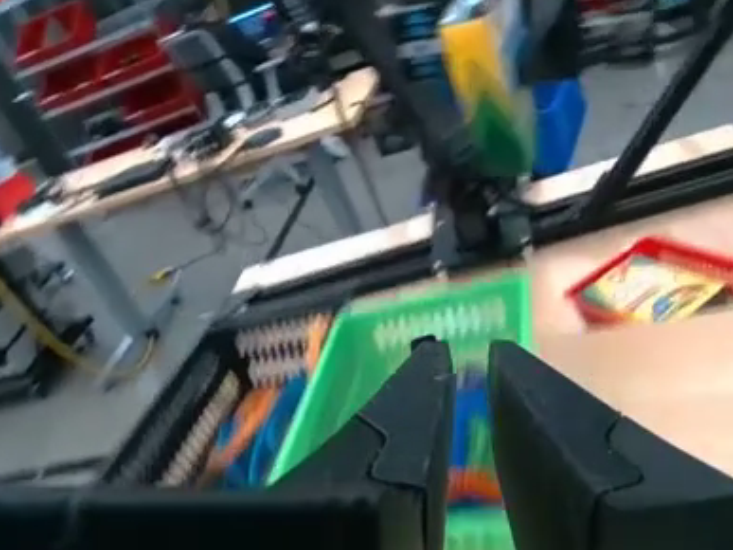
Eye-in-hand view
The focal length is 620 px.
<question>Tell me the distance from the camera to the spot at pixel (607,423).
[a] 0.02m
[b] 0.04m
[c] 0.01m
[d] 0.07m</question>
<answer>d</answer>
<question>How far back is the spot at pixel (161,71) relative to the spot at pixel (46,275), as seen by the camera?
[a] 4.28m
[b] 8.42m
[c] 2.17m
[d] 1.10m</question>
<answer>d</answer>
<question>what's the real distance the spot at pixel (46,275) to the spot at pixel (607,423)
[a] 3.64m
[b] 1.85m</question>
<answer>a</answer>
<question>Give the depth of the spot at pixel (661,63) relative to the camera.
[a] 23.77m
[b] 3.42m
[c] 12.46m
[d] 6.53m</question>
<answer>b</answer>
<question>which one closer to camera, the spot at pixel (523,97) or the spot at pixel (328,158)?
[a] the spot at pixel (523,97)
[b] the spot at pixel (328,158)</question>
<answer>a</answer>
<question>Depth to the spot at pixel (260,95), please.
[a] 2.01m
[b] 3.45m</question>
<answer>b</answer>
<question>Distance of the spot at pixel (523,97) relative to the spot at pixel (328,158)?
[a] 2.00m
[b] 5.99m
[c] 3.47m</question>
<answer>a</answer>
